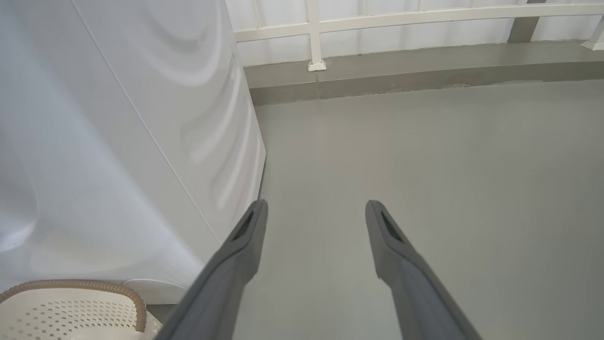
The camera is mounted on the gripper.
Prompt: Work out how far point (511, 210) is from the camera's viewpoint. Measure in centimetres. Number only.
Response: 50.1

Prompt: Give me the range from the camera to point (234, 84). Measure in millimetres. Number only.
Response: 497

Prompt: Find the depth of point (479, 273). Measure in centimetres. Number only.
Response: 42.2

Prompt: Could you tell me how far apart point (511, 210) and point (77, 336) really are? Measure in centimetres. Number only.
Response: 87.2

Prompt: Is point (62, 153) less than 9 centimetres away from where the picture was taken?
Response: No.

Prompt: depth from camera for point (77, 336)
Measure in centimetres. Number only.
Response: 43.2

